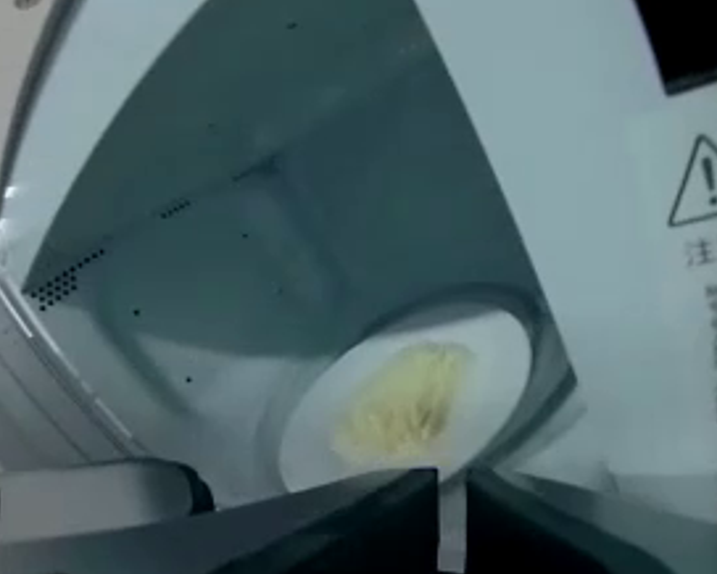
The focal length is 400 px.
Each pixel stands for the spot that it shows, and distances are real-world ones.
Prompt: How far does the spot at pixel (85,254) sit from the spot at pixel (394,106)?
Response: approx. 24.1 cm

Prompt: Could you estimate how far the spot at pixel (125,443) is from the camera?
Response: approx. 26.6 cm

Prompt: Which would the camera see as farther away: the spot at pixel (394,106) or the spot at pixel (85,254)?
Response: the spot at pixel (394,106)

